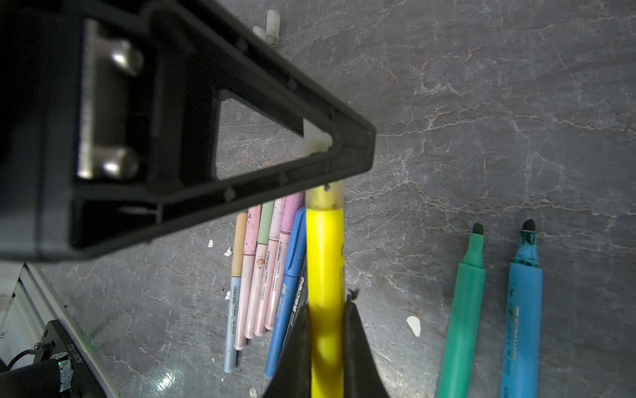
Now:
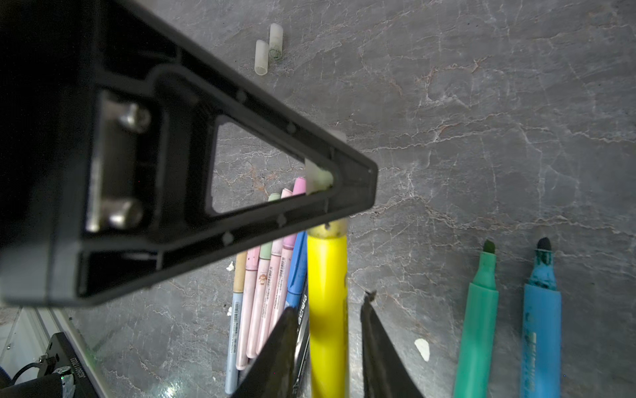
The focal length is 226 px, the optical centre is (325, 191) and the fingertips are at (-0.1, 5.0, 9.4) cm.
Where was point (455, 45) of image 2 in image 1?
[450, 35]
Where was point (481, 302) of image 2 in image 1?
[469, 280]
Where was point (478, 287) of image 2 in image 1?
[467, 266]
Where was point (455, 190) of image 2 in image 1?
[447, 176]
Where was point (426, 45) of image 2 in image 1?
[422, 34]
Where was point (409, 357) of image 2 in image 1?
[401, 333]
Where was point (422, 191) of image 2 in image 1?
[416, 177]
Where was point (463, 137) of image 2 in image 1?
[456, 125]
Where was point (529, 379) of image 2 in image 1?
[511, 349]
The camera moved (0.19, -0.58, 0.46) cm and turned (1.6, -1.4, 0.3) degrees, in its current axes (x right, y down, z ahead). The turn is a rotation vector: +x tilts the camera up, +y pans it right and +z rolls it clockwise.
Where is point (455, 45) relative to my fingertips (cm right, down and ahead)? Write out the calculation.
Match in image 1: (450, 35)
Lens distortion: small
With the camera's turn undone = (450, 35) rotated by (-1.6, 1.4, -0.3) degrees = (454, 41)
Parallax in y = 41 - 45 = -4 px, too small to triangulate
Estimated depth ≈ 18.2 cm
Right of the camera ≈ 10.4 cm
Down from the camera ≈ -11.0 cm
Offset = (right, down, depth) - fingertips = (10.4, -11.0, 18.2) - (-0.1, 5.0, 9.4) = (10.5, -16.0, 8.8) cm
Between the fingers? no
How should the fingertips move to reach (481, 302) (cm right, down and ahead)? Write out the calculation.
Match in image 1: (469, 280)
Lens distortion: small
With the camera's turn undone = (469, 280) rotated by (-1.6, 1.4, -0.3) degrees = (479, 288)
Parallax in y = 288 - 302 = -14 px
Pixels from centre = 288 - 191 = 97 px
Depth = (focal length × move down - pixels from centre × move ahead) / parallax = (226 × (-0.58) - 97 × 0.46) / (-14) = (-131.08 - 44.62) / (-14) = -175.7 / (-14) = 12.5 cm
Right of the camera ≈ 8.6 cm
Down from the camera ≈ 5.8 cm
Offset = (right, down, depth) - fingertips = (8.6, 5.8, 12.5) - (-0.1, 5.0, 9.4) = (8.7, 0.8, 3.1) cm
Between the fingers? no
